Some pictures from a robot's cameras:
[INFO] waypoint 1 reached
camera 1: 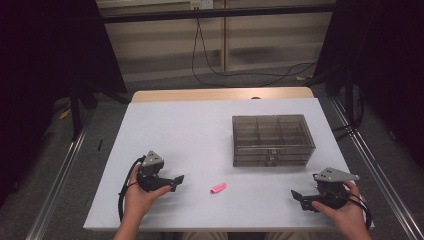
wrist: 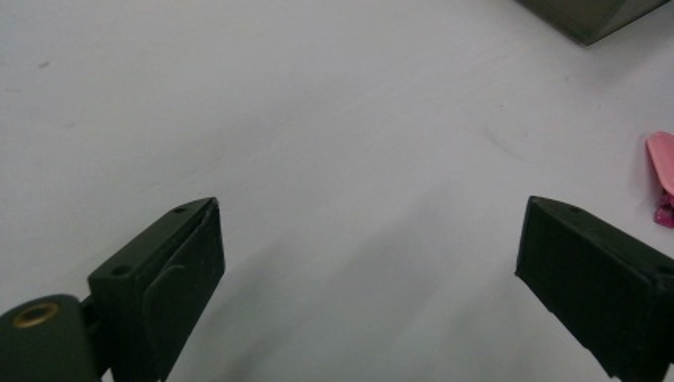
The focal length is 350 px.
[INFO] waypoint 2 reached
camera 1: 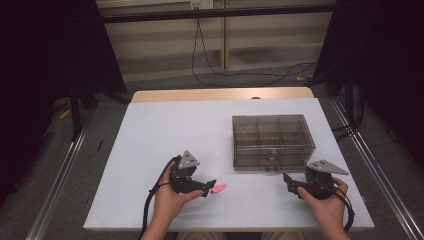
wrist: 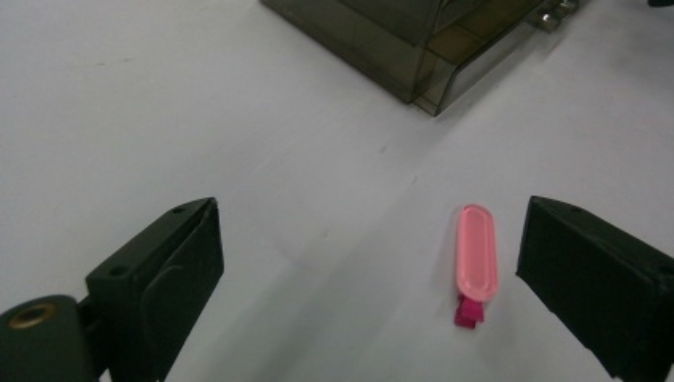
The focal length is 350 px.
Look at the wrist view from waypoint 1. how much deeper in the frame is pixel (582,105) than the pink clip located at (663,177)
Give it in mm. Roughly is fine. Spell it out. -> twenty-nine millimetres
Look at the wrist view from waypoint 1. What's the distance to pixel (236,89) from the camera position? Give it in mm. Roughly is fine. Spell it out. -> one hundred fifty-eight millimetres
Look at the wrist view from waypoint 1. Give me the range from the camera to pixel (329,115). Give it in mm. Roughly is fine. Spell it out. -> one hundred fifty-six millimetres
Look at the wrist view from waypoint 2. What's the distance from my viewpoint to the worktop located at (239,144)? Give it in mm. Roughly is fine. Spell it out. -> one hundred seventy millimetres
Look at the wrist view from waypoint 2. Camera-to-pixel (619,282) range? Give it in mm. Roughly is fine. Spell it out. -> sixty-five millimetres
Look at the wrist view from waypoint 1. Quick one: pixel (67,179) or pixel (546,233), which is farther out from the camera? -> pixel (67,179)
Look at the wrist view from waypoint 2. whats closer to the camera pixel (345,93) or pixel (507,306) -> pixel (507,306)
